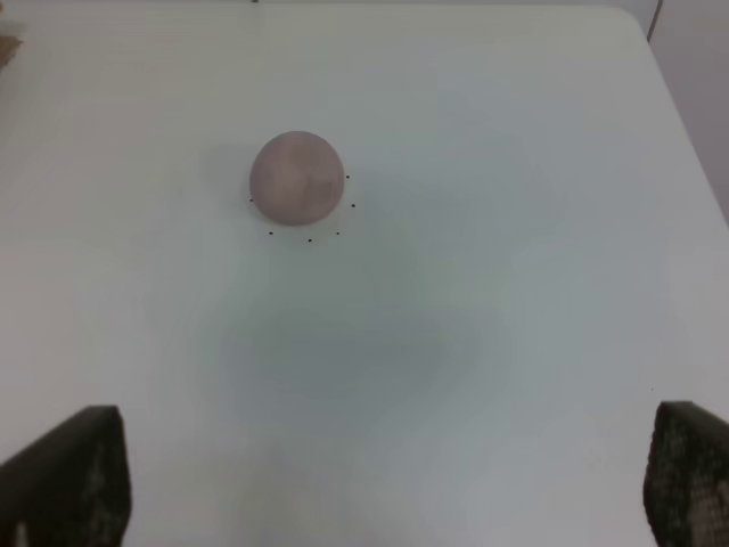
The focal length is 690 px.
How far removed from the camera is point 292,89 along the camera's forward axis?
0.596m

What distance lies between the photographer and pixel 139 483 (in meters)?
0.367

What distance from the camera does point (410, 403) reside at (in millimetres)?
406

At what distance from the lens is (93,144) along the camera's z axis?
1.769 feet

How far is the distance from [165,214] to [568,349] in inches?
11.40

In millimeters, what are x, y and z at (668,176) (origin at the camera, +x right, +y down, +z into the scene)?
(234, -77, 545)

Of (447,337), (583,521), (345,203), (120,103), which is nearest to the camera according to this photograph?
(583,521)

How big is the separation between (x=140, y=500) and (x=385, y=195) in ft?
0.883

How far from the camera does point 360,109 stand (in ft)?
1.908

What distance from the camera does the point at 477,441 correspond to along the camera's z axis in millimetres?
393

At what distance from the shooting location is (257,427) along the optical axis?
39.2 centimetres

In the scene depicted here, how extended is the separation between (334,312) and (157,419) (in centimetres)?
12.4

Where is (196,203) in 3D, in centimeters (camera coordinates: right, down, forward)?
(-12.3, -5.2, 50.4)

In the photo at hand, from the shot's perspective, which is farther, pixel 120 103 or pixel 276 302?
pixel 120 103

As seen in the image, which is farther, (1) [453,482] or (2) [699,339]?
(2) [699,339]

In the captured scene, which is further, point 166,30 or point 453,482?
point 166,30

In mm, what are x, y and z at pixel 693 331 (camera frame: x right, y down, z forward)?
(209, 36, 450)

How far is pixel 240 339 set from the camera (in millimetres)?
430

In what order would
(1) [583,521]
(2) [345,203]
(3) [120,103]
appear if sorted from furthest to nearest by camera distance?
(3) [120,103] → (2) [345,203] → (1) [583,521]

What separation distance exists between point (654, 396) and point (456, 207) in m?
0.187

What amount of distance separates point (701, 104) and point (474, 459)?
0.529m

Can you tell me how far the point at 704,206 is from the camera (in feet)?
1.726

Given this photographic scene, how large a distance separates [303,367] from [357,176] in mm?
175
